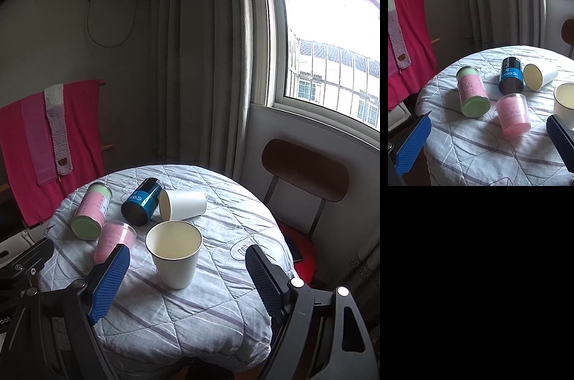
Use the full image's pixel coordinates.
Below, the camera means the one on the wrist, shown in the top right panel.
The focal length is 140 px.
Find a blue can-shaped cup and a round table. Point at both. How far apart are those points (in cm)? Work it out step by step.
Blue can-shaped cup: at (511, 76), depth ≈ 33.3 cm
Round table: at (509, 155), depth ≈ 22.6 cm
Difference in the image plane ≈ 14.6 cm
Depth difference = 33.3 − 22.6 = 10.7 cm
Total distance = √(difference in the image plane² + depth difference²) = √(14.6² + 10.7²) = 18.1 cm
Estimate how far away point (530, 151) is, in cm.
22.7
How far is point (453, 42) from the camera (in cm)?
149.7
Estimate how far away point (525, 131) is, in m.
0.249
